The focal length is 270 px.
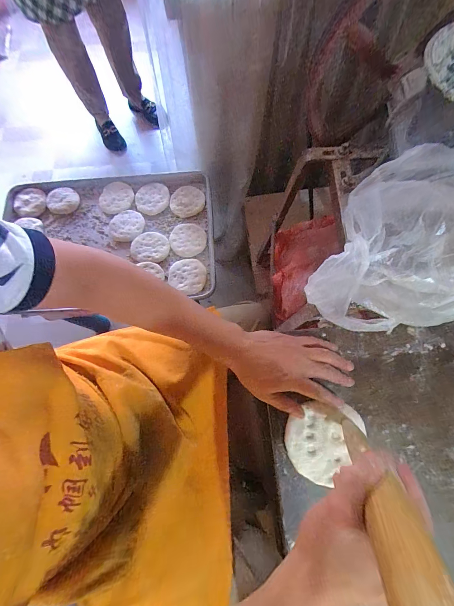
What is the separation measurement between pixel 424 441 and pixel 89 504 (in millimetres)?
441

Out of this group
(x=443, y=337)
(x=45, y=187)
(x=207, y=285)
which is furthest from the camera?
(x=45, y=187)

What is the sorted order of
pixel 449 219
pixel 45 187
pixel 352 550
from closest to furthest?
pixel 352 550 → pixel 449 219 → pixel 45 187

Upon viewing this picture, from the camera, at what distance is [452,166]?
0.278 metres

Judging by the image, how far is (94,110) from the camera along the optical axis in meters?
1.535

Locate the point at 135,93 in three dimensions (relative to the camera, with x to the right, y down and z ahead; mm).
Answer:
(-556, -1276, 1663)

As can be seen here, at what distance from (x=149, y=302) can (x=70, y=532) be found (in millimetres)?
272

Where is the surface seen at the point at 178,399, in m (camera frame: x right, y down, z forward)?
(-0.091, 0.180, 0.510)

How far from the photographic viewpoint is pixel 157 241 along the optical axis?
2.610 ft

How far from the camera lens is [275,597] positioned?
0.217 m

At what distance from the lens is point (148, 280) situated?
0.349m

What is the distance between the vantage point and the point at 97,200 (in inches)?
35.02

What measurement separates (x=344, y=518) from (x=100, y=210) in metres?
0.937

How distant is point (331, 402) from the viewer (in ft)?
1.229

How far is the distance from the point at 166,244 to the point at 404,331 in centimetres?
62.2

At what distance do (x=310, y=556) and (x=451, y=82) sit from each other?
0.478 metres

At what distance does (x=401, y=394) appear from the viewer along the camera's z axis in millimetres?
393

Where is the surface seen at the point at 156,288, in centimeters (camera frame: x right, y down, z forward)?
(-9.1, -1.9, 35.3)

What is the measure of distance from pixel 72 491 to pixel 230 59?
3.391 feet

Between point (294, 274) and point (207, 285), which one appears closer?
point (294, 274)

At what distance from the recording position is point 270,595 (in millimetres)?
220

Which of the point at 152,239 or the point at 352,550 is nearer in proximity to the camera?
the point at 352,550

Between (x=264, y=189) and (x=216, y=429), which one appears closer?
(x=216, y=429)
